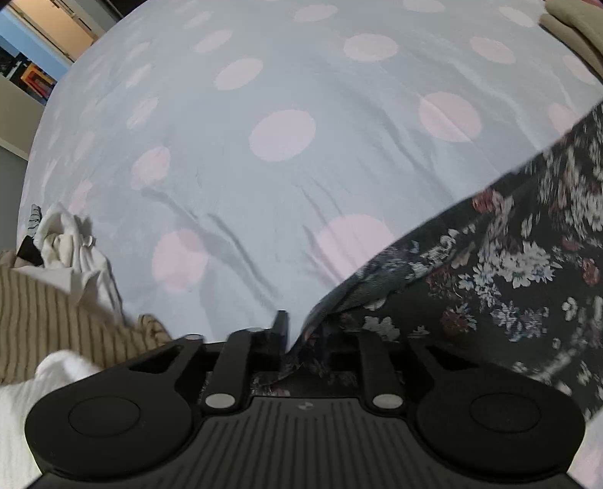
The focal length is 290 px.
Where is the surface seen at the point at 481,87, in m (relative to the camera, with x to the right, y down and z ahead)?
(0.181, -0.162, 0.219)

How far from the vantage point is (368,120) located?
0.234 metres

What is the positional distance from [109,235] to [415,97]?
352mm

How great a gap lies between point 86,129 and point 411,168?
0.522m

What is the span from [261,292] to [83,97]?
0.635 m

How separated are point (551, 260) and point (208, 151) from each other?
0.323 metres

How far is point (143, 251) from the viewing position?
0.256m

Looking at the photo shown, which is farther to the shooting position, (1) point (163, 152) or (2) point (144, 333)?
(1) point (163, 152)

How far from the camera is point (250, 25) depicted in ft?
1.114

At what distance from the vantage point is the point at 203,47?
1.144ft

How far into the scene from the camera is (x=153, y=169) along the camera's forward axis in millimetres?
289

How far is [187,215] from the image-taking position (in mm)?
252

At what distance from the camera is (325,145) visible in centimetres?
23.6

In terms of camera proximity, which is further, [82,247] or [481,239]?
[82,247]

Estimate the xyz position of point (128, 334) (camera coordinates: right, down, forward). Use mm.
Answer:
(-163, 83, 228)

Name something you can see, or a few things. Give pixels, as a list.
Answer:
- dark floral garment [506, 262]

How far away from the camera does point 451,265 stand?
0.605ft
